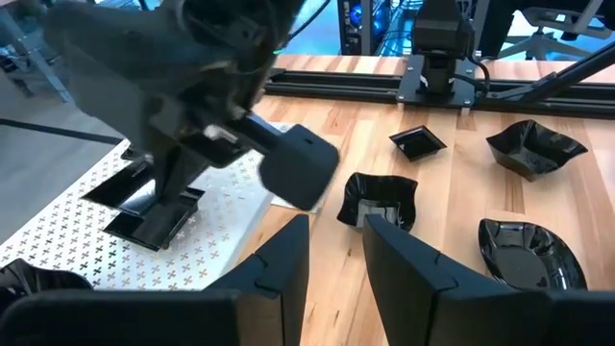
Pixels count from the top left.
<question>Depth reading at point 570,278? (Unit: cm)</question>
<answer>Its depth is about 29.1 centimeters.</answer>
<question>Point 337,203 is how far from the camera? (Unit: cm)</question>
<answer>About 43.1 centimeters.</answer>
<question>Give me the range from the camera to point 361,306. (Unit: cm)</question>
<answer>It's about 32.7 centimeters away.</answer>
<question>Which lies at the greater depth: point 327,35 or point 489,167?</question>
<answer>Point 327,35 is more distant.</answer>
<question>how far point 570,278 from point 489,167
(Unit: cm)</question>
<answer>Approximately 18.1 centimeters.</answer>
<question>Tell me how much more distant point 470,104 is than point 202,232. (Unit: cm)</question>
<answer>25.6 centimeters.</answer>
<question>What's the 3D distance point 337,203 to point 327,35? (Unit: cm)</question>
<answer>They're about 280.6 centimeters apart.</answer>
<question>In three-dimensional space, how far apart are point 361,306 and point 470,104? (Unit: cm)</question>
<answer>About 37.7 centimeters, straight-line.</answer>
